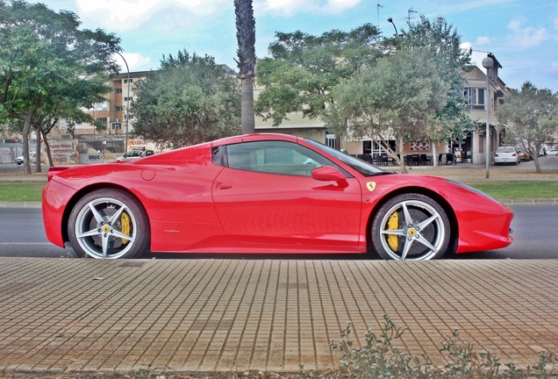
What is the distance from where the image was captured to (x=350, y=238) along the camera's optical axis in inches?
216

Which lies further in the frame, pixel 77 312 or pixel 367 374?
pixel 77 312

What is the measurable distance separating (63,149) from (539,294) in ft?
183

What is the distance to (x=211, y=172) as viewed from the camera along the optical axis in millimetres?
5734

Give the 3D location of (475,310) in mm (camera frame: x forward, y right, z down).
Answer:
(3762, 1346, 828)

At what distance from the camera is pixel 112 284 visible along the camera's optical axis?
455 centimetres

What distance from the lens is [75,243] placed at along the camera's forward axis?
582cm

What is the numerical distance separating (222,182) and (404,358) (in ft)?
10.5

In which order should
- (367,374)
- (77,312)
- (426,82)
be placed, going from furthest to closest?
(426,82) → (77,312) → (367,374)

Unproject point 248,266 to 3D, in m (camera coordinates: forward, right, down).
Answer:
(5.24, -0.29, 0.73)

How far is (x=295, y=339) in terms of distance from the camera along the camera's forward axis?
126 inches

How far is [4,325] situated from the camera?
3.52 m

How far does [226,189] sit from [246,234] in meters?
0.51

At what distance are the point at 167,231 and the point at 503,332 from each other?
3.46 meters

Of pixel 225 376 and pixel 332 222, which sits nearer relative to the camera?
pixel 225 376

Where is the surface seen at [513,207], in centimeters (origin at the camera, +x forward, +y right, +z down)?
(1251, 536, 41)

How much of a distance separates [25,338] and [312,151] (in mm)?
3358

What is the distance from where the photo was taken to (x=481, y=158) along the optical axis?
48.8 metres

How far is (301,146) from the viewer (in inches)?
228

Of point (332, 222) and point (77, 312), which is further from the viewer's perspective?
point (332, 222)

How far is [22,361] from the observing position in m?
2.91

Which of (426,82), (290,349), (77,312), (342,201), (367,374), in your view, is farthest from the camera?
(426,82)

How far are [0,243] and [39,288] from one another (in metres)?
3.69
